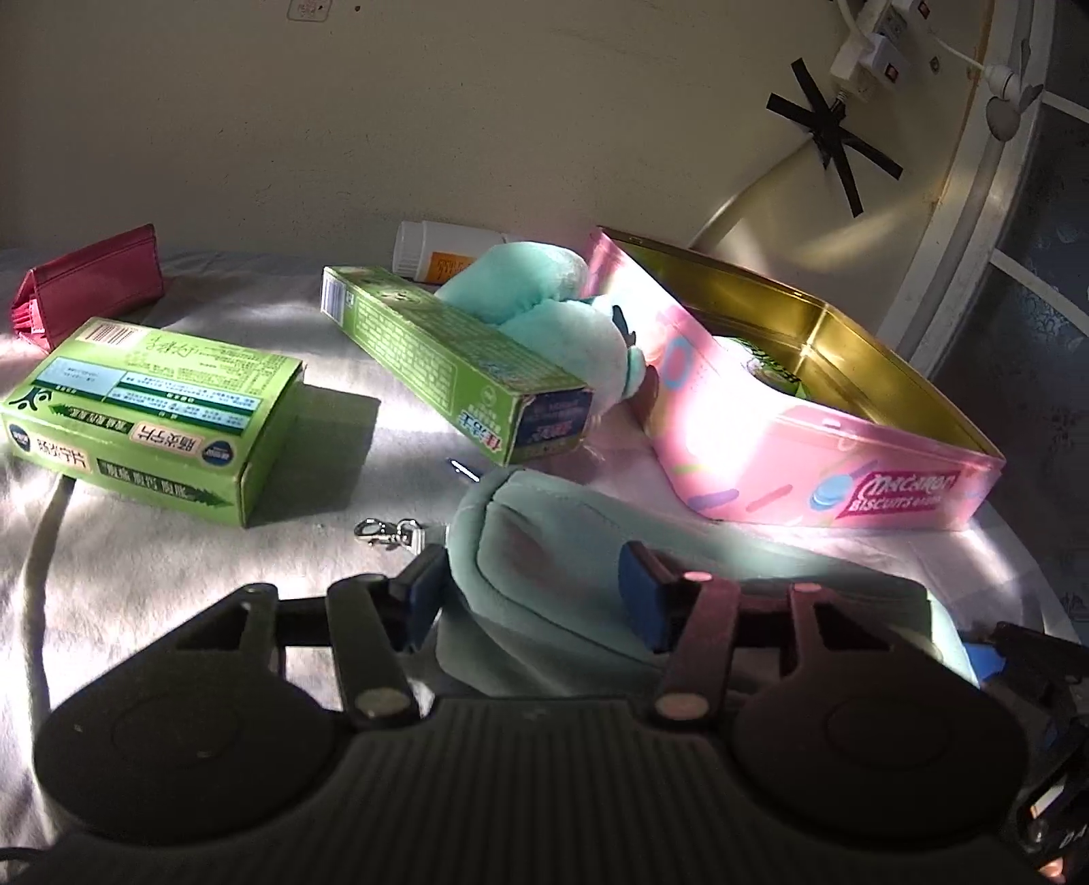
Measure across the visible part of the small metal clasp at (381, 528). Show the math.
Physical size ≈ 2.6 cm
Edge pixels: (357, 523), (426, 540)
Size in pixels = √((426 − 357)² + (540 − 523)²) = 71 px
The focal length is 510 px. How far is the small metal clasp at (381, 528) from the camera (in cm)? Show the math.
Depth = focal length × physical size ÷ size in pixels = 510 × 2.6 ÷ 71 = 18.7 cm
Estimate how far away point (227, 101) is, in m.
0.28
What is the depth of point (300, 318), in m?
0.29
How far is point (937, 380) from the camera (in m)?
0.55
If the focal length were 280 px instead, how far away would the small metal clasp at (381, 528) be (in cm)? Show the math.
Depth = focal length × physical size ÷ size in pixels = 280 × 2.6 ÷ 71 = 10.3 cm
